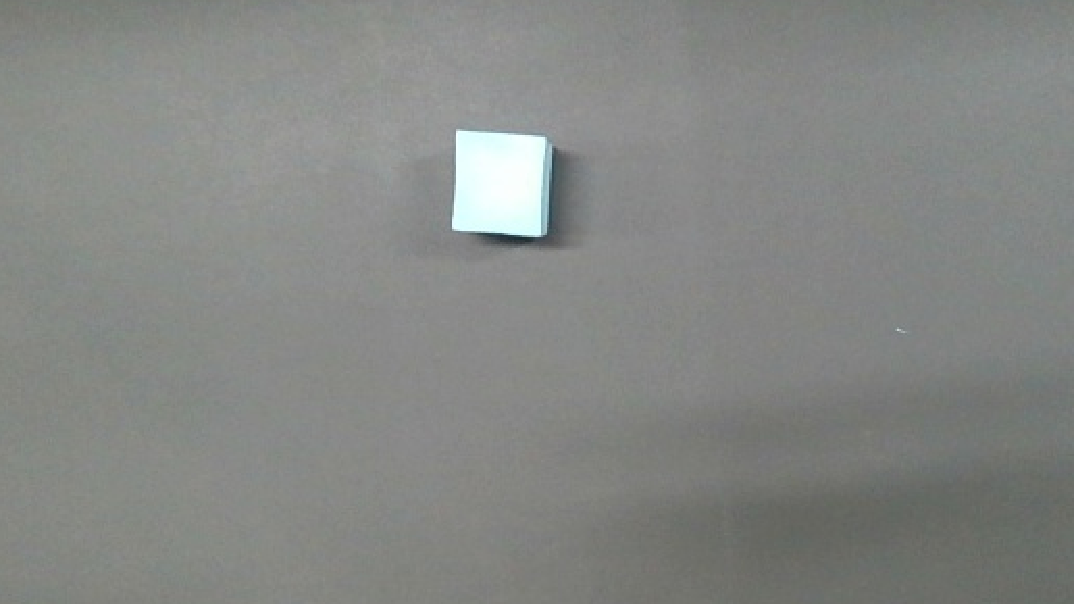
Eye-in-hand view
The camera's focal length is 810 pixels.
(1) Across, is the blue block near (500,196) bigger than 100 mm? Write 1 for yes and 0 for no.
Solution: 0
